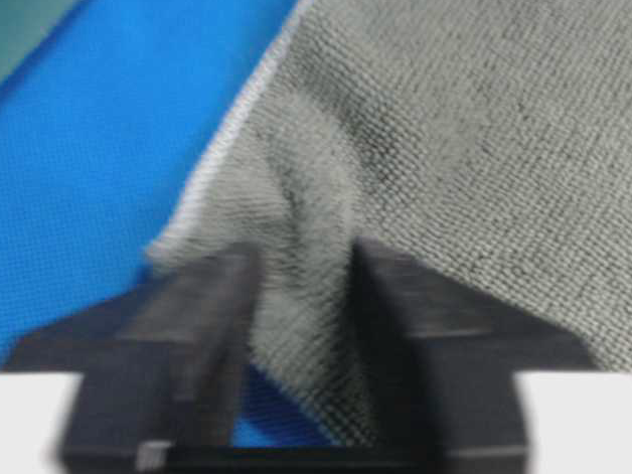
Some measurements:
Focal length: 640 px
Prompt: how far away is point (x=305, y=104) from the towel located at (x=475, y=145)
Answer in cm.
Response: I get 4.4cm.

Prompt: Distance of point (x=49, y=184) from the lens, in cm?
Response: That's 16.2cm.

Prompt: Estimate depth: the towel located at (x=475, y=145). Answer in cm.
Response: Close to 16.3cm.

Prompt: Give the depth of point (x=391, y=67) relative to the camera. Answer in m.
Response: That's 0.164m.

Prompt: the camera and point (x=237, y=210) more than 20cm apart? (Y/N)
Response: N

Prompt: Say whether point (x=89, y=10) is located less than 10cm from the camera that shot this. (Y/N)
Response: N

